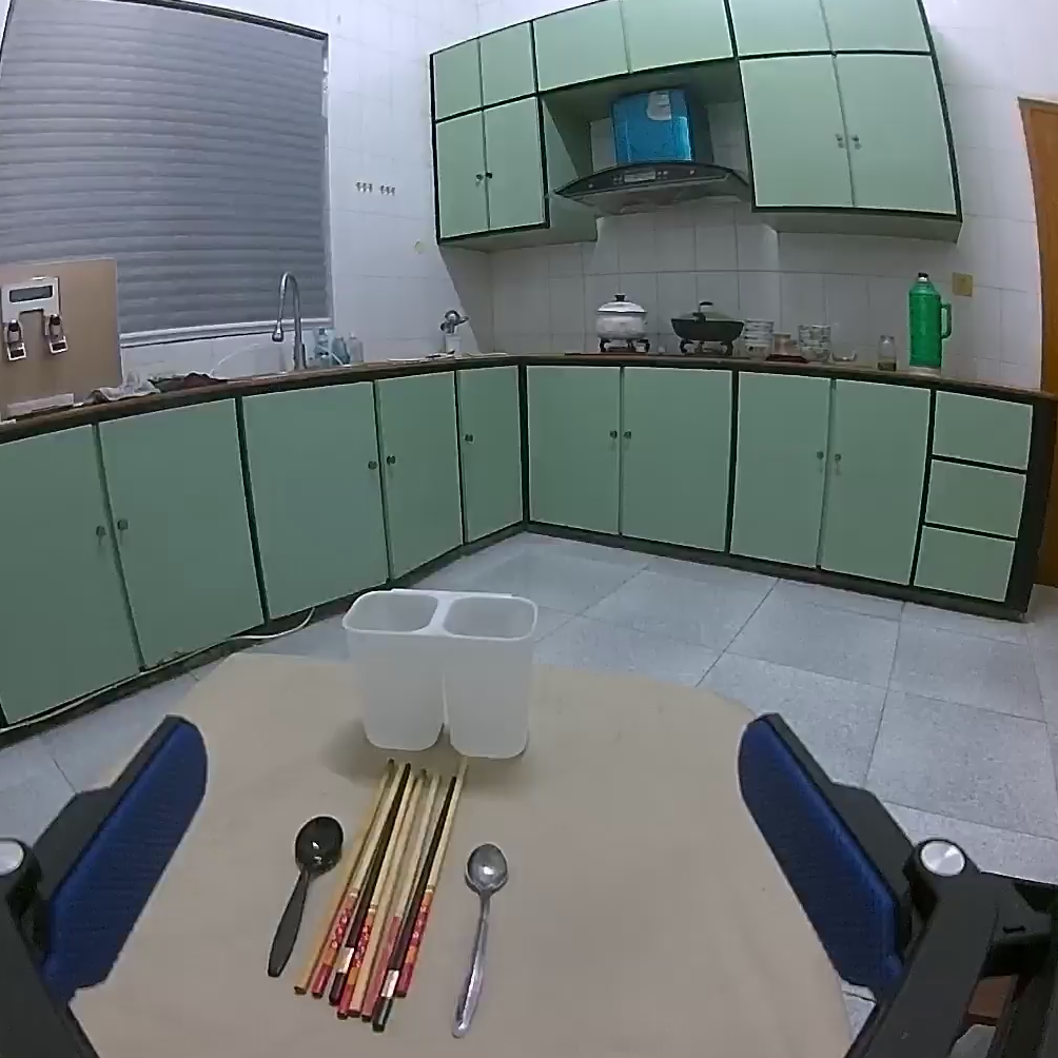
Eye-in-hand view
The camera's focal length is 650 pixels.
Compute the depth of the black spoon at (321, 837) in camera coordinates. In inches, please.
16.4 in
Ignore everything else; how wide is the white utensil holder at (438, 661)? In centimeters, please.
13.9 cm
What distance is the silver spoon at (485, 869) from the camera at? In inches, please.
15.6 in
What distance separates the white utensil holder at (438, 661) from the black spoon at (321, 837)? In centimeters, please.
16.2 cm
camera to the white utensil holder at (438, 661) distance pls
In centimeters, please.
49.3 cm
